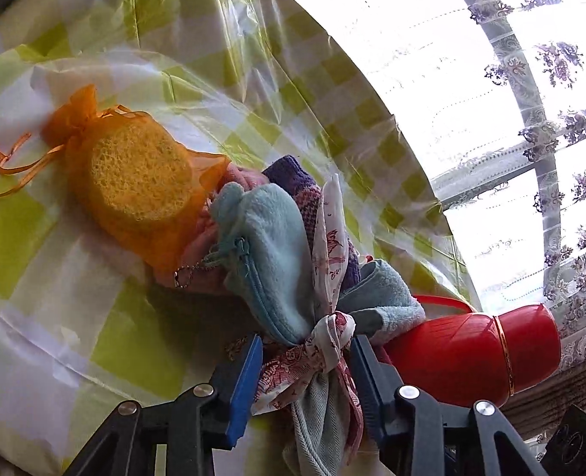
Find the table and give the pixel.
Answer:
(21,348)

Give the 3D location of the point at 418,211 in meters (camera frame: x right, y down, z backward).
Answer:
(0.306, -0.071, -0.601)

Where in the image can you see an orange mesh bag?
[137, 180]

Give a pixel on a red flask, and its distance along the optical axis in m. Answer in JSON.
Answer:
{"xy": [473, 361], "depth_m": 0.176}

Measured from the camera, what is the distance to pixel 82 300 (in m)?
0.104

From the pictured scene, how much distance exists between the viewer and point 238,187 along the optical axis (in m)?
0.148

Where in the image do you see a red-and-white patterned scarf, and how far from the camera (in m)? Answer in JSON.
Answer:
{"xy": [327, 352], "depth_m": 0.152}

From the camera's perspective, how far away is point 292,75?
1.330 feet

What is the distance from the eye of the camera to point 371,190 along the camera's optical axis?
1.804 feet

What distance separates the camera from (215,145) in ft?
0.838

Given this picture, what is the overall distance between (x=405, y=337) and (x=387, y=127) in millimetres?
440

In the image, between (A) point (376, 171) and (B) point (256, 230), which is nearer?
(B) point (256, 230)

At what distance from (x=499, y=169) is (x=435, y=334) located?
0.572 m

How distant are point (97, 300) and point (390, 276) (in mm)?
231

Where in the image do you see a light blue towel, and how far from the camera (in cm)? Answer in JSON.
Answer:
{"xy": [387, 301], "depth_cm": 23.0}

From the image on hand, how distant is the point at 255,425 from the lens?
0.146m

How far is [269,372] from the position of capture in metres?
0.146

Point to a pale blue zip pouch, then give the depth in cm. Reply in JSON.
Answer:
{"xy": [266, 249], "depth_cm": 13.3}

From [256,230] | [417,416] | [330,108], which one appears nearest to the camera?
[417,416]

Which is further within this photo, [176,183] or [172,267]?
[176,183]

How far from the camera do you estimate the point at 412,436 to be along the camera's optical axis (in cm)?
5.0

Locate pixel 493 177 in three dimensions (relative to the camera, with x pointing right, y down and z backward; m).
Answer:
(0.523, -0.180, -0.542)

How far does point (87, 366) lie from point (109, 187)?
0.096 m
